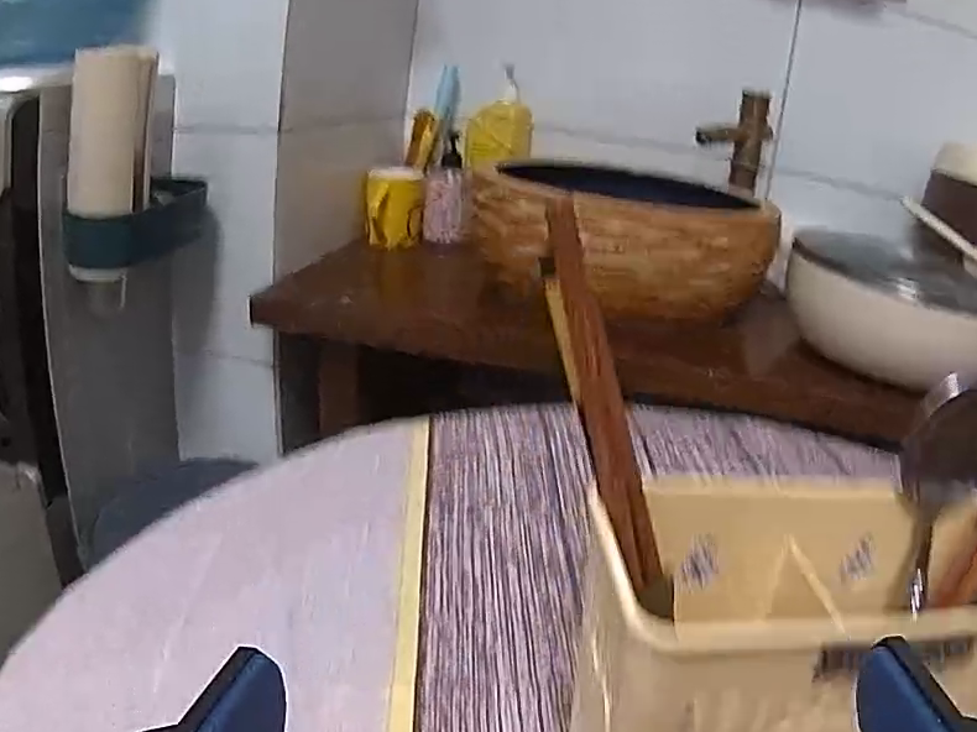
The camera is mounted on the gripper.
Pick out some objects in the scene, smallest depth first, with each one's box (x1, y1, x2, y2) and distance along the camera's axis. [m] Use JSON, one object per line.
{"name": "brown wooden chopstick", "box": [544, 199, 672, 617], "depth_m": 0.203}
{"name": "brown wooden sink basin", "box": [472, 160, 780, 321], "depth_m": 0.757}
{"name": "yellow cup", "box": [365, 166, 424, 250], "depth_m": 1.024}

